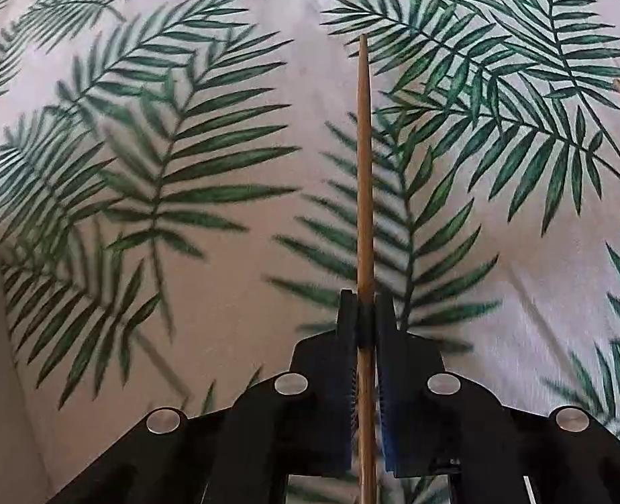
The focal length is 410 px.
Operator: Which lies at a shorter distance from the camera: point (430, 29) or point (251, 335)? Tell me briefly.
Robot: Point (251, 335) sits closer.
Operator: Find which of point (292, 203) and the leaf-print tablecloth seen at (207, 27) lies farther from the camera. Tell me briefly.
Robot: That's the leaf-print tablecloth seen at (207, 27).
Operator: How far does point (333, 186) lie from the point of view of this shot, in cm? Tell me briefly.
Robot: About 15.6 cm.
Operator: quick check: point (302, 406) or point (247, 9) closer to cam? Tell me briefly.
Robot: It looks like point (302, 406) is nearer.
Operator: Report the depth value at point (547, 111). I need it in cm. Tell me briefly.
Robot: Somewhere near 15.8 cm.
Operator: Could you work out the distance between point (430, 29) and the leaf-print tablecloth seen at (207, 27), in cm? Tell me briefly.
Robot: They're about 11.9 cm apart.
